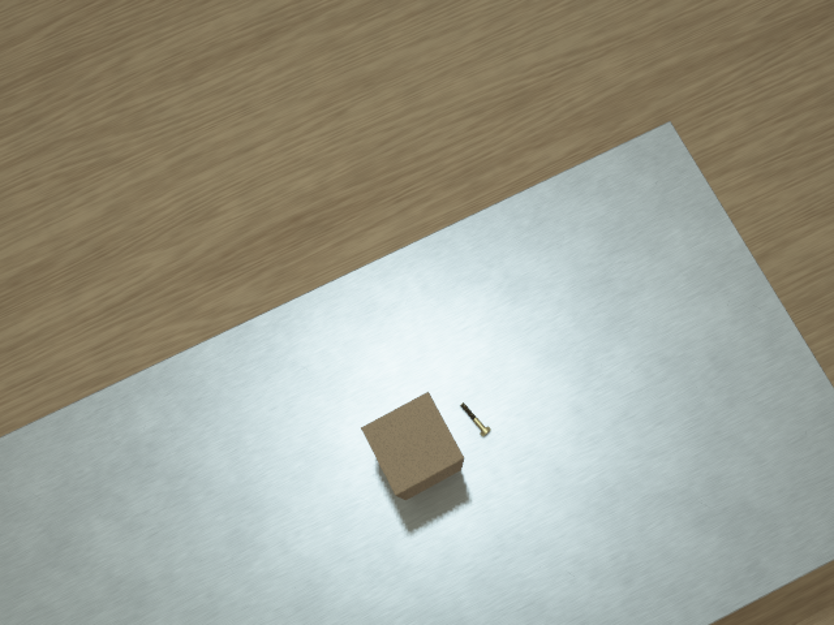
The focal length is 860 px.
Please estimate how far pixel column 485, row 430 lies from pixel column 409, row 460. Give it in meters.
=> 0.229 meters.
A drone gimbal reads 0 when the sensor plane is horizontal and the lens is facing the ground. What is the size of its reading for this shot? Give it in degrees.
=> 14°.
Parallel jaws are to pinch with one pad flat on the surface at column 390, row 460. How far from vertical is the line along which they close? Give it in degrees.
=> 0°.
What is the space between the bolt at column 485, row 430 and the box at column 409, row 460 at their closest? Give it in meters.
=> 0.037 meters.
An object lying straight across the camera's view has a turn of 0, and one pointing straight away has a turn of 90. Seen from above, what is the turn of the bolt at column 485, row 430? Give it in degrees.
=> 50°.
